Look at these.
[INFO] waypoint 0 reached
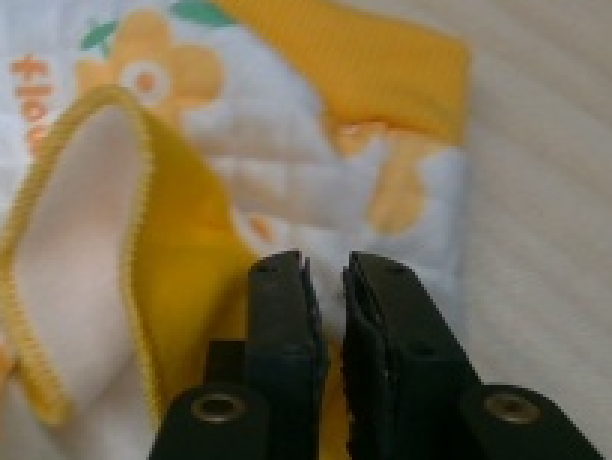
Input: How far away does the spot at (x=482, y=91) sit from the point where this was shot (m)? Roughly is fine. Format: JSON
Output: {"value_m": 0.14}
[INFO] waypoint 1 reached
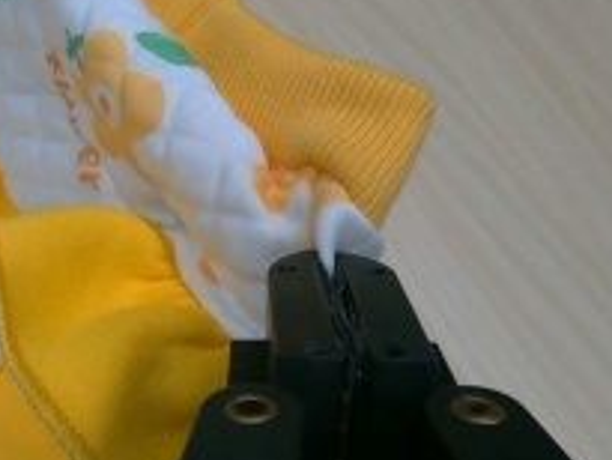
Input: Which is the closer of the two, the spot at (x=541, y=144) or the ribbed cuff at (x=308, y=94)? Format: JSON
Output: {"value": "ribbed cuff at (x=308, y=94)"}
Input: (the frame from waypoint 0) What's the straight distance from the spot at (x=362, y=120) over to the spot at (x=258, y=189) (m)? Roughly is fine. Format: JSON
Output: {"value_m": 0.03}
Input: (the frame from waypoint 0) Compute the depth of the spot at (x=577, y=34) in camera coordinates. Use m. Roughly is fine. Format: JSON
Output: {"value_m": 0.15}
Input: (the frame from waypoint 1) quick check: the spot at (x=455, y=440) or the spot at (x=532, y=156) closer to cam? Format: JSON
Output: {"value": "spot at (x=455, y=440)"}
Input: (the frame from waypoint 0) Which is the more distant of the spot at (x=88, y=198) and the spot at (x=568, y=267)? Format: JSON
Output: {"value": "spot at (x=568, y=267)"}
